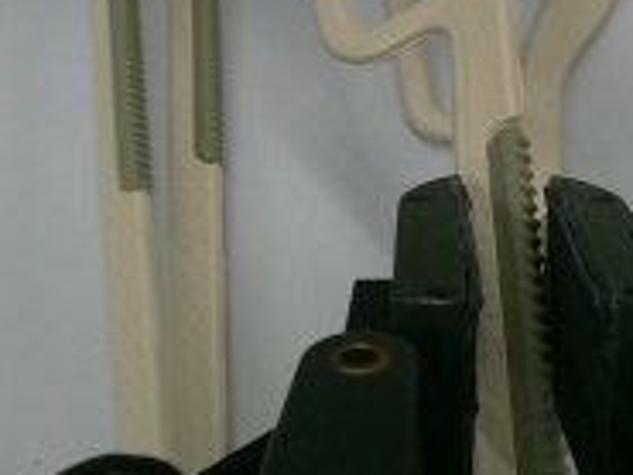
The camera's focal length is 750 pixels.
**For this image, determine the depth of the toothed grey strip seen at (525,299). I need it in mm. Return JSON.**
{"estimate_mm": 88}

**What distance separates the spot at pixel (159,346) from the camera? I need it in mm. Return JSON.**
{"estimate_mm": 162}

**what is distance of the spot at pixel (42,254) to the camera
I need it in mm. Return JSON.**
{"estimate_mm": 178}

